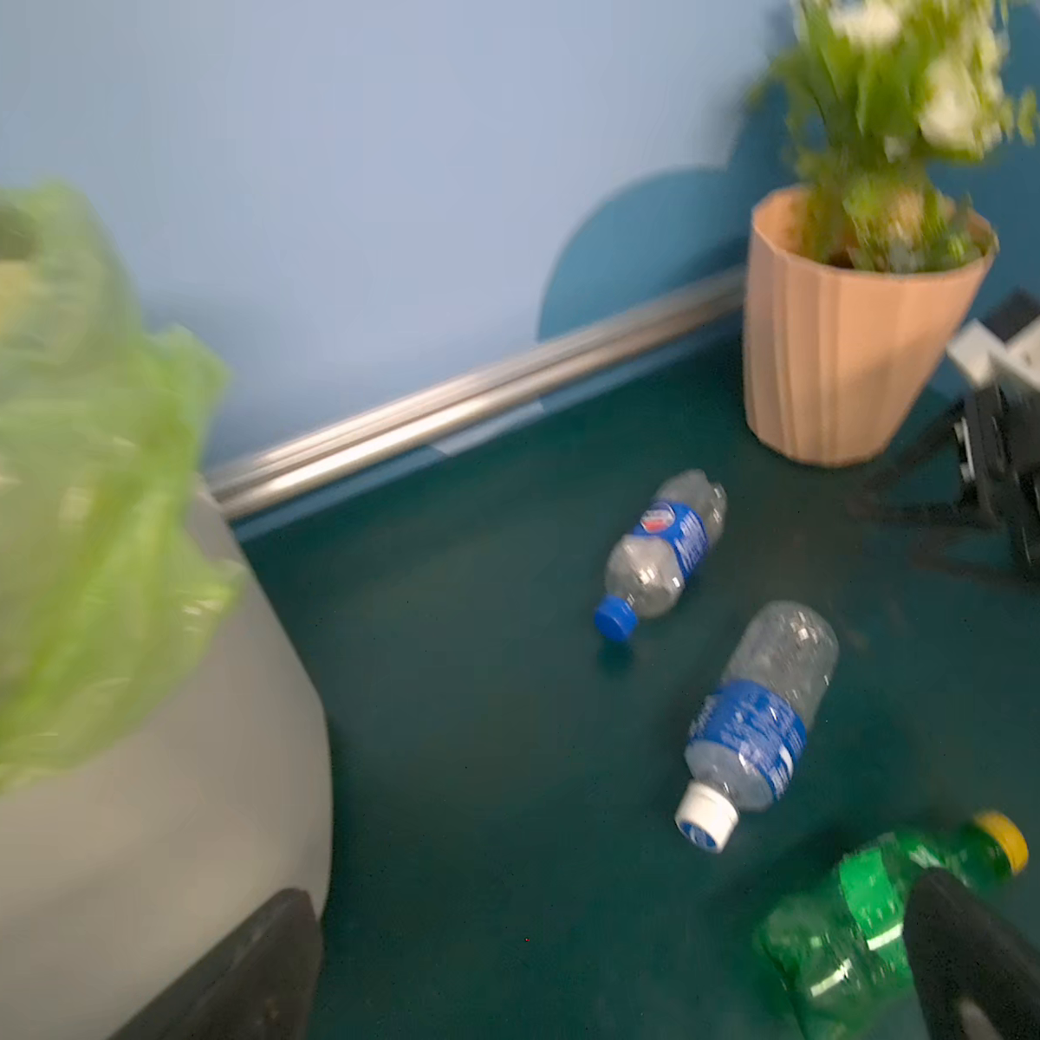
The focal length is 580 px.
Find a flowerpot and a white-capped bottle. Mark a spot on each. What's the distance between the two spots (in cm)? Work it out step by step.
Flowerpot: pixel (847, 334), depth ≈ 45.5 cm
White-capped bottle: pixel (748, 734), depth ≈ 34.2 cm
Gap in the image plane ≈ 28.3 cm
Depth gap = 45.5 − 34.2 = 11.3 cm
Distance = √(gap in the image plane² + depth gap²) = √(28.3² + 11.3²) = 30.5 cm
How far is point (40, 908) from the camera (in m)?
0.167
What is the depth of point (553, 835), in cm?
37.0
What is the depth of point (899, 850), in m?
0.317
